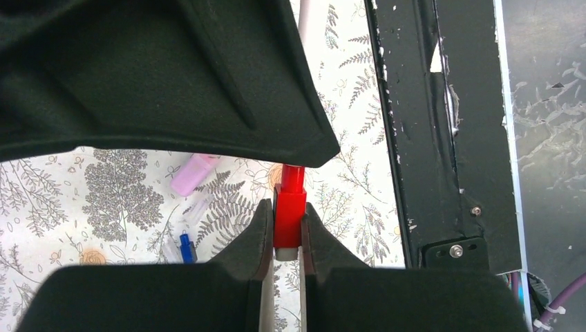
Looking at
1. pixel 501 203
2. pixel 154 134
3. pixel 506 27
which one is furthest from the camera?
pixel 501 203

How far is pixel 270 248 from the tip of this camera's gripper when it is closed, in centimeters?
6.0

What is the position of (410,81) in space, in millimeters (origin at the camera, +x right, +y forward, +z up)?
(121, 309, 91)

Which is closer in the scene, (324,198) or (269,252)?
(269,252)

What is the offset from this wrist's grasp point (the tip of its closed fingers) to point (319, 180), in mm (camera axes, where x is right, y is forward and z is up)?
(30, 174, 6)

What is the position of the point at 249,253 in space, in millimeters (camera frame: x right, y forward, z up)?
(-12, 83, -23)

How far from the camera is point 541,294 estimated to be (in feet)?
1.131

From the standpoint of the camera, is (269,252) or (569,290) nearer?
(269,252)

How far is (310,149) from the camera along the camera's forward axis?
108mm

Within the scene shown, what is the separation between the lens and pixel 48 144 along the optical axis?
64mm

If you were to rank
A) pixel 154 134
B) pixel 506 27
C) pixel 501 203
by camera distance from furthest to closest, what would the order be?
pixel 501 203, pixel 506 27, pixel 154 134

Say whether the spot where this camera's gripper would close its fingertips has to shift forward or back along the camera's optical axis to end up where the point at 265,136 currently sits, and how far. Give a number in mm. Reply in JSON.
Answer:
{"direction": "back", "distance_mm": 51}

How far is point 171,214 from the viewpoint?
1.073 feet

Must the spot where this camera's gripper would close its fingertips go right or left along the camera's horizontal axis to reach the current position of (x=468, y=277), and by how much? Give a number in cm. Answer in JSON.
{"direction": "right", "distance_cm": 2.2}

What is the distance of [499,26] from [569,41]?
0.074m

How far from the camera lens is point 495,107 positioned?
311 millimetres

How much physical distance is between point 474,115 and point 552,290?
23.0 centimetres

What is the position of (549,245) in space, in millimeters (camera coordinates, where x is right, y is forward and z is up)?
(291, 334, -86)

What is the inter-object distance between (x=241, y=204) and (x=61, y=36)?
0.896 ft

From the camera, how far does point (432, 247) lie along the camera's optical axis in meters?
0.333

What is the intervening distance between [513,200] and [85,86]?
39.3 cm

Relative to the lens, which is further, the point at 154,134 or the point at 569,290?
the point at 569,290

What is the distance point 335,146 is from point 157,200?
271 millimetres

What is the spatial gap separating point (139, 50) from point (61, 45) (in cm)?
1.6

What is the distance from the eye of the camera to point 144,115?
0.259 ft

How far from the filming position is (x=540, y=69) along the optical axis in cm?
30.6

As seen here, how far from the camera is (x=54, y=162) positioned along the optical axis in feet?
1.041
